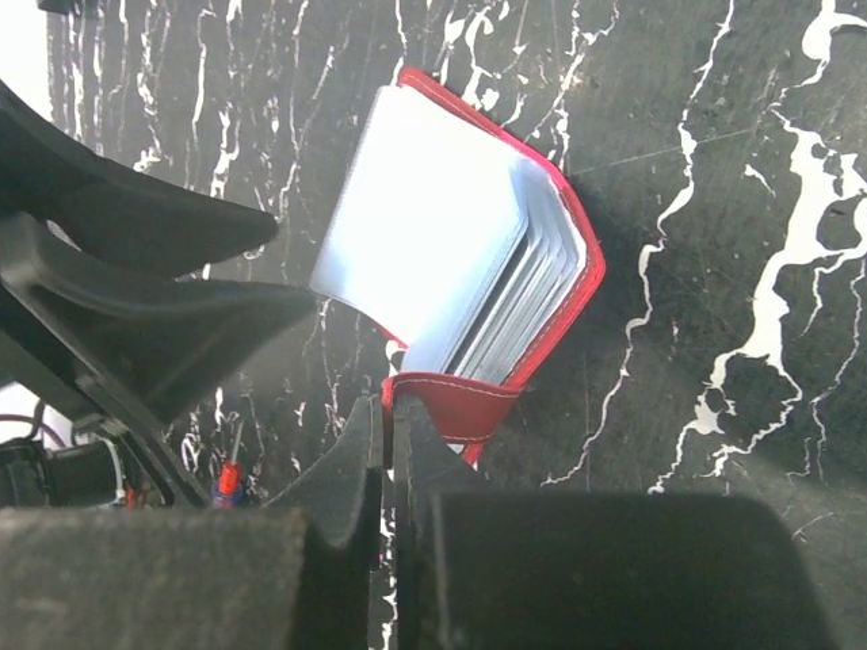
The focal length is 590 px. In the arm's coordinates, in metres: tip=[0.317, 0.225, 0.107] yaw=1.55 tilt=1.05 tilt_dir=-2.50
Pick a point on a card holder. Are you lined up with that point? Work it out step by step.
Card holder: pixel (469, 405)
Spot straight below the gripper: (473, 378)
Error right in the image ≈ 0.007 m
Error up in the image ≈ -0.005 m
Image right, in the arm's axes = (cos(yaw), sin(yaw)) = (cos(1.55), sin(1.55)) = (0.021, 1.000)
Image up, in the arm's axes = (-sin(yaw), cos(yaw)) = (-1.000, 0.021)
Move = error right · image right + error up · image up = 0.007 · (0.021, 1.000) + (-0.005) · (-1.000, 0.021) = (0.005, 0.007) m
Target = tip + move = (0.317, 0.225) + (0.005, 0.007) = (0.322, 0.232) m
Distance to move = √(0.005² + 0.007²) = 0.009 m
Lined up (within 0.02 m)? 0.009 < 0.02, so yes
